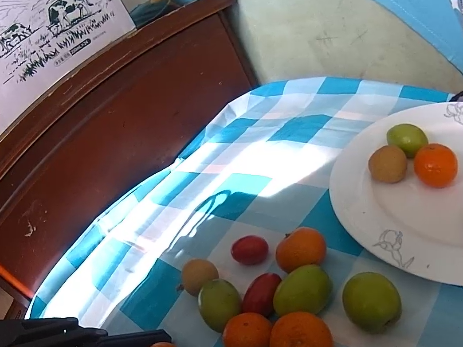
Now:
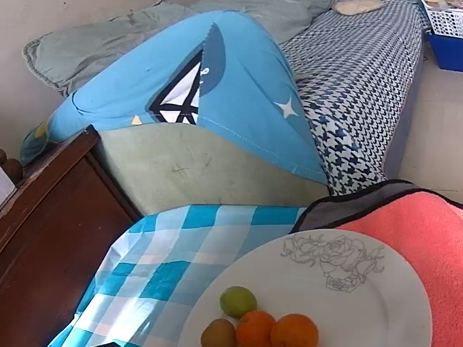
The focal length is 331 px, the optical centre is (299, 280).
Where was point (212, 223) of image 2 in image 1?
[354, 91]
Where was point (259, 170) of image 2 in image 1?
[416, 50]
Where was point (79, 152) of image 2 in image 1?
[214, 6]
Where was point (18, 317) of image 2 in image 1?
[111, 148]
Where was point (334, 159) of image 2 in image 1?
out of view
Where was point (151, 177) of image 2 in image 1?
[288, 44]
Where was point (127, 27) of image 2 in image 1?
out of view
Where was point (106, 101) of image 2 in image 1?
out of view
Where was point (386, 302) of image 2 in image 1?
out of view
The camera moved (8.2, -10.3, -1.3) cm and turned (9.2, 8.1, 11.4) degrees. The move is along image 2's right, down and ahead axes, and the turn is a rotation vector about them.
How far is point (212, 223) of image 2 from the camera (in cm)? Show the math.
Match in image 1: (354, 91)
Lens distortion: too large to triangulate
Depth ~ 40.0 cm
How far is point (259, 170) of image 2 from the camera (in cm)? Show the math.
Match in image 1: (416, 50)
Lens distortion: too large to triangulate
Depth ~ 35.1 cm
